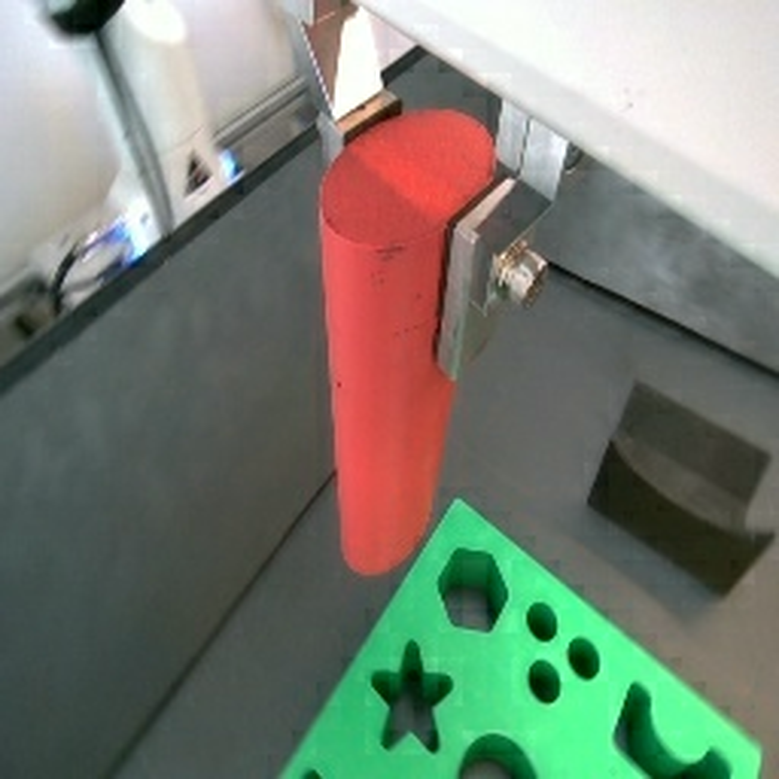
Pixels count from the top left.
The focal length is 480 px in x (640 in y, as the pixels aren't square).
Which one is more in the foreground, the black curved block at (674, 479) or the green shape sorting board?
It looks like the green shape sorting board is nearer.
